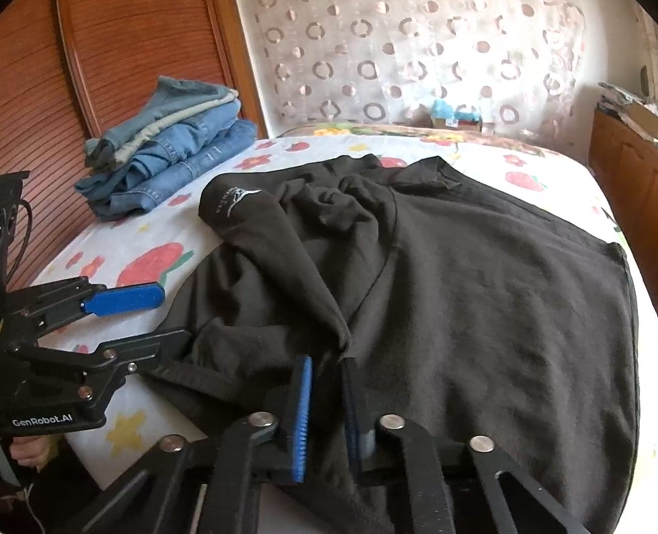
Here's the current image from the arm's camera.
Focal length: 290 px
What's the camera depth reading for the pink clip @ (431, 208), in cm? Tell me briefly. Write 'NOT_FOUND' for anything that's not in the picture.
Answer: NOT_FOUND
For this image, determine the depth of the black pants @ (474, 305). (Unit: cm) Tell me briefly. Write 'NOT_FOUND' for anything that's not in the picture.
Answer: Roughly 14.1 cm from the viewpoint.
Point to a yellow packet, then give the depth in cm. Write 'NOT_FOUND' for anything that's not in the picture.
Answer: NOT_FOUND
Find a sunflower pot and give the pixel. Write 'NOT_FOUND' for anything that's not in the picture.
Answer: NOT_FOUND
